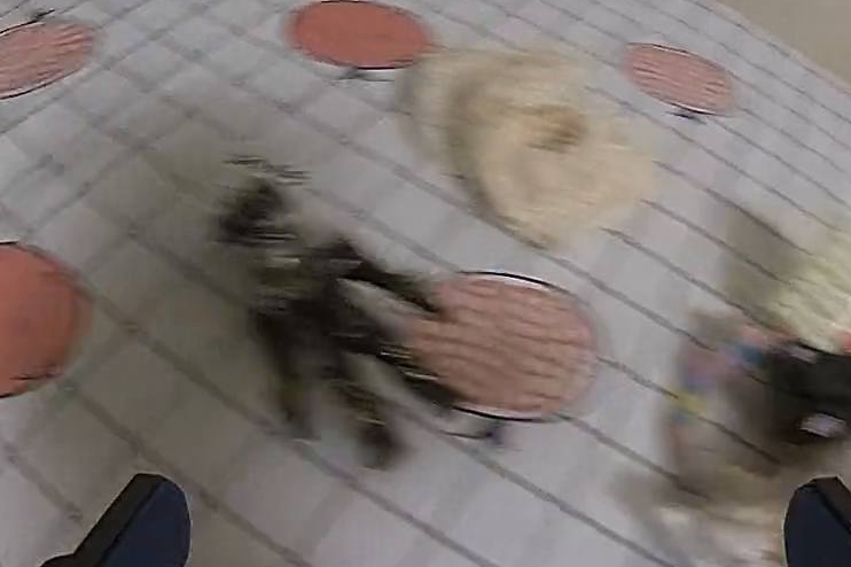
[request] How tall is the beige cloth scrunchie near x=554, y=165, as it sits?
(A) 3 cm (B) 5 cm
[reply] (B) 5 cm
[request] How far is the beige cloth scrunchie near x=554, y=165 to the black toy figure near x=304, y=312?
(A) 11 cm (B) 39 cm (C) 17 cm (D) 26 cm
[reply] (A) 11 cm
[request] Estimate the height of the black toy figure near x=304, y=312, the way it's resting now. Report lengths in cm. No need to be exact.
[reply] 3 cm
